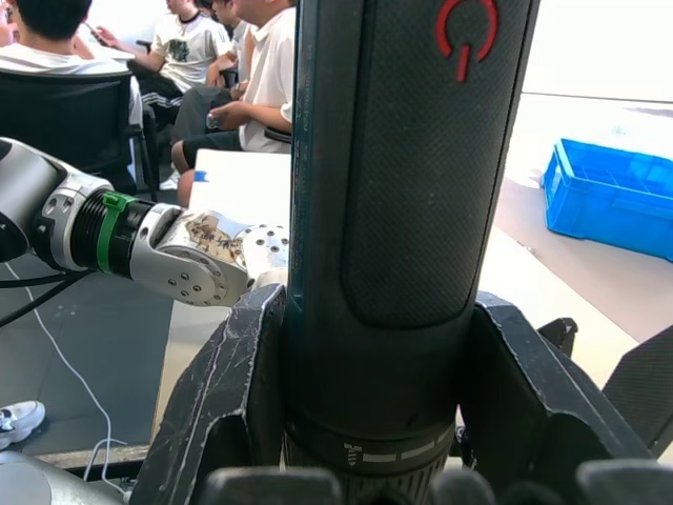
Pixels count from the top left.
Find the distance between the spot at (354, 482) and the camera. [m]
0.078 m.
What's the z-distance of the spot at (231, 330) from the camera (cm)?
7.4 cm.
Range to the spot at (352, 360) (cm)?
7.0 cm.
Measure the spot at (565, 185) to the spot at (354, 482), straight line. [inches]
21.8 in.
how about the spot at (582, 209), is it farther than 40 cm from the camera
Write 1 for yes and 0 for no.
1
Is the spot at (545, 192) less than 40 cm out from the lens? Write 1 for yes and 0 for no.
0
